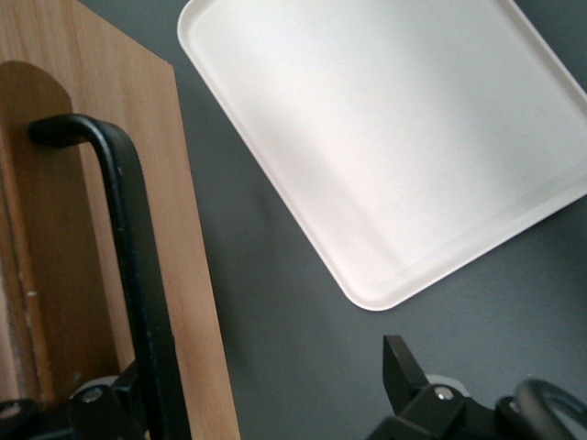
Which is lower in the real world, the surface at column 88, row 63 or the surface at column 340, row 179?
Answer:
surface at column 340, row 179
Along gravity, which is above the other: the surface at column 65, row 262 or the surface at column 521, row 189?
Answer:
surface at column 65, row 262
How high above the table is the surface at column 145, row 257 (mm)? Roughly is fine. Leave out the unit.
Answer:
262
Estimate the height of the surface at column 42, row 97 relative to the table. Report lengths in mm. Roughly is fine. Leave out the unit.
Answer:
251
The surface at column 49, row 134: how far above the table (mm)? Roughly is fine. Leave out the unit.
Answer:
261
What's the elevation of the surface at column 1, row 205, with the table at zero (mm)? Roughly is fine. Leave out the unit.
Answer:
275
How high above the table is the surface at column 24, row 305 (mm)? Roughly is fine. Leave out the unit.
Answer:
276
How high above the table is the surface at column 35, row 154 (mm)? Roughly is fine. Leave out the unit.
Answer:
262
